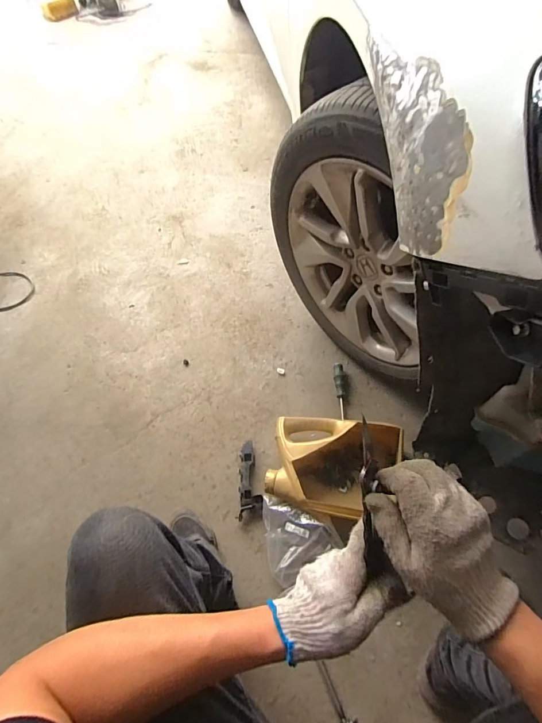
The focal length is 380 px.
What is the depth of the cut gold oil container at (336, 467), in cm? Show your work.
Opposite edges: (277, 449), (403, 449)
Real size ≈ 28.9 cm
Size in the image = 403 - 277 = 126 px
Depth = focal length × real size / size in the image = 380 × 28.9 / 126 = 87.2 cm
